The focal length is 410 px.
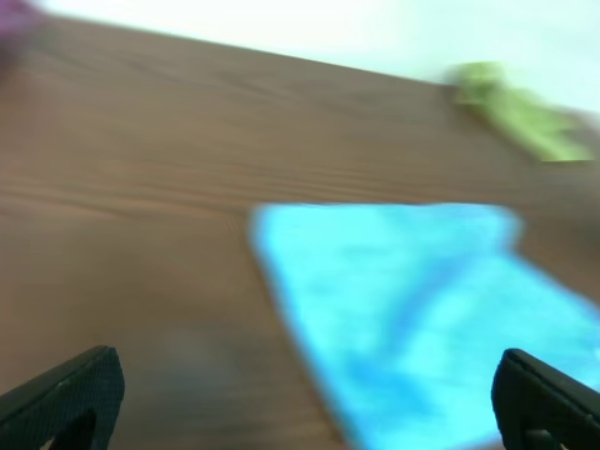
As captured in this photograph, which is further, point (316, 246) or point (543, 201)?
point (543, 201)

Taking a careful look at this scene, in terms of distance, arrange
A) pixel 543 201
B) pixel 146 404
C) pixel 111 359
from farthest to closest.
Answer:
1. pixel 543 201
2. pixel 146 404
3. pixel 111 359

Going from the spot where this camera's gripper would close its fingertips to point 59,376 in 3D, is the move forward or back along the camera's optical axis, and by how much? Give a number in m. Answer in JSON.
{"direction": "back", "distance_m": 0.019}

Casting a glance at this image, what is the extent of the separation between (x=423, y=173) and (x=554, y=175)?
272mm

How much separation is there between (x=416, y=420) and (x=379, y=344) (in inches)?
2.14

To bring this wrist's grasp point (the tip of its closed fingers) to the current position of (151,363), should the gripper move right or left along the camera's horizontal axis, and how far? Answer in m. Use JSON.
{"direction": "left", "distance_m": 0.085}

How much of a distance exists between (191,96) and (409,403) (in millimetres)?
369

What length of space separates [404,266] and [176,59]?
1.215 feet

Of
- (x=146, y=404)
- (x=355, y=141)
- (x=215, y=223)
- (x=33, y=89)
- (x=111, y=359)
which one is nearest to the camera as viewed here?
(x=111, y=359)

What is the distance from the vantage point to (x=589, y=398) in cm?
6.9

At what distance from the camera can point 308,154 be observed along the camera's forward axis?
43.7 centimetres

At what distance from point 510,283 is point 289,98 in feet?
1.093

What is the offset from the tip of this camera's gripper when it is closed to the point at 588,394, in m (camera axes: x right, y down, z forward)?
(0.051, -0.004, -0.025)

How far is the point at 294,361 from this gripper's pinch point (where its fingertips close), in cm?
17.2

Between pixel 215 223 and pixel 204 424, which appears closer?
pixel 204 424

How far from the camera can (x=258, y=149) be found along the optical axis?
0.415 meters

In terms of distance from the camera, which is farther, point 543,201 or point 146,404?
point 543,201

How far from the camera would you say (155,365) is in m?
0.231

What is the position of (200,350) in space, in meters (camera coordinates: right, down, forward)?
(-0.060, 0.076, 0.246)

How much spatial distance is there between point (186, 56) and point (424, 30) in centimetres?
40.7

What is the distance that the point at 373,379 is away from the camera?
0.871 feet

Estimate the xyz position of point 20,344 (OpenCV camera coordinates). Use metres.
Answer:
(-0.150, 0.064, 0.217)

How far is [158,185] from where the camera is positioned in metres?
0.334

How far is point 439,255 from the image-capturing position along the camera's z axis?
382 millimetres

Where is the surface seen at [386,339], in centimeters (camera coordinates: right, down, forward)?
(6.3, 8.3, 29.3)

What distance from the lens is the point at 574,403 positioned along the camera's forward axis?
0.068 metres

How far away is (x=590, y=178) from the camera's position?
2.153 ft
